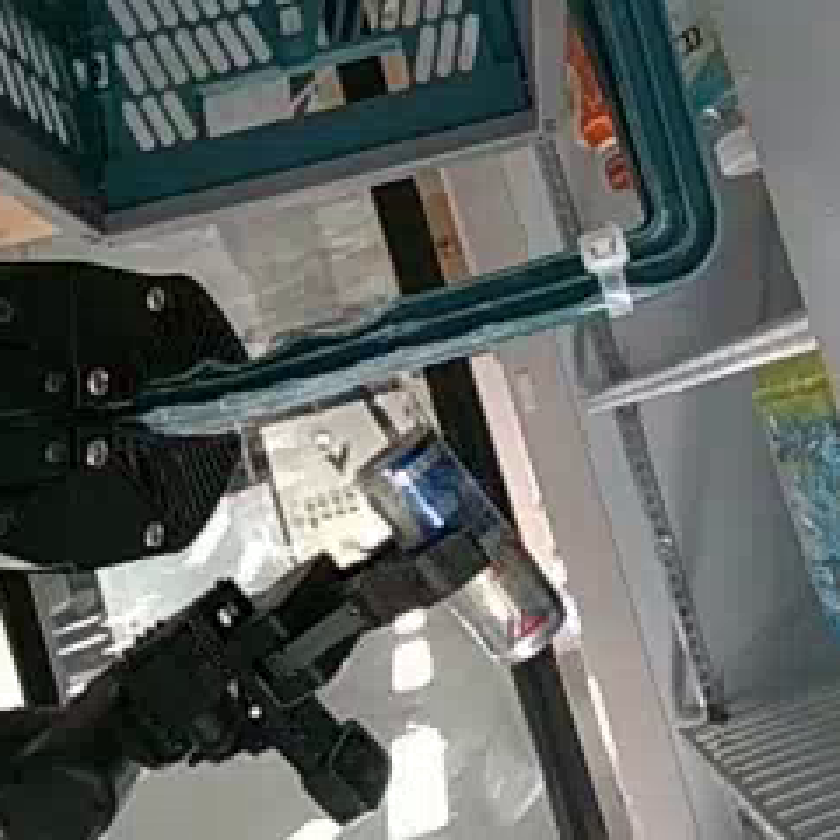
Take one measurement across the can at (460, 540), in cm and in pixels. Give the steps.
Real size ≈ 13.6 cm
Endpoints: (389, 450), (543, 645)
Size in pixels = √((543 - 389)² + (645 - 450)²) = 248 px
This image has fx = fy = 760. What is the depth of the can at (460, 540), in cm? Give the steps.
Distance from the camera = focal length · real size / size in pixels = 760 · 13.6 / 248 = 41.7 cm
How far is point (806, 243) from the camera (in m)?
0.166
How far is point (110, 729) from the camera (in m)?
0.490
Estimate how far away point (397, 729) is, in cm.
73.3
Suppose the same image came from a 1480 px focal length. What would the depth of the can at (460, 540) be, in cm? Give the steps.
Distance from the camera = focal length · real size / size in pixels = 1480 · 13.6 / 248 = 81.2 cm
